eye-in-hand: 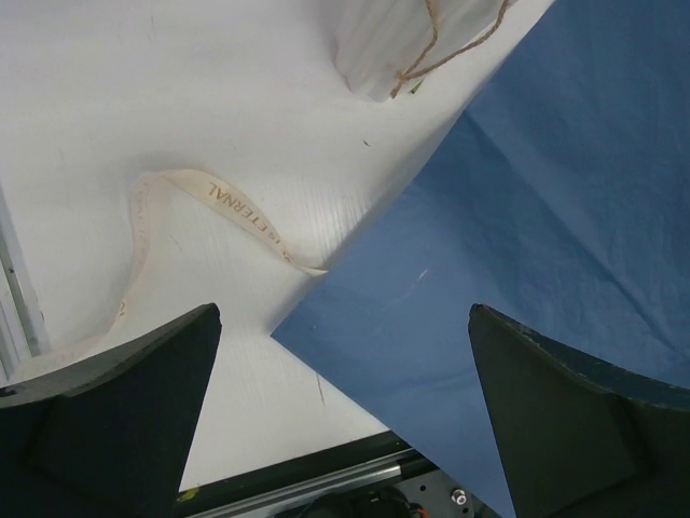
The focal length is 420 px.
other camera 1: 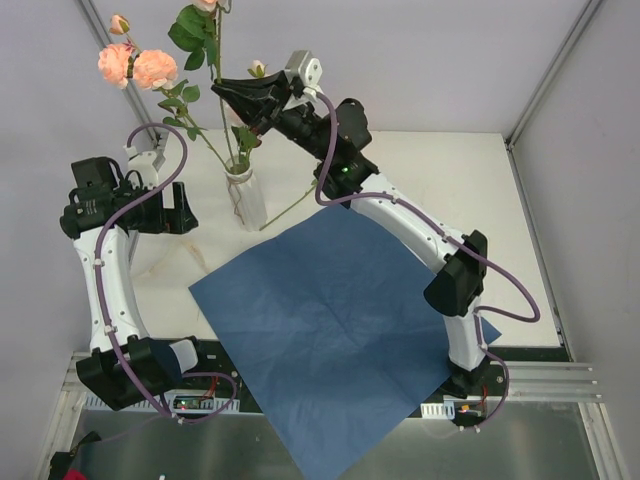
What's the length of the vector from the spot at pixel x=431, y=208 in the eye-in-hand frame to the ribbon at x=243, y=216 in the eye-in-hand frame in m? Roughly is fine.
0.17

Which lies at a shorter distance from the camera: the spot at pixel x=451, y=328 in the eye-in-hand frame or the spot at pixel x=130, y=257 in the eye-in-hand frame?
spot at pixel x=130, y=257 in the eye-in-hand frame

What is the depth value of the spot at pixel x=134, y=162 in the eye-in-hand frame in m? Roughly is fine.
0.34

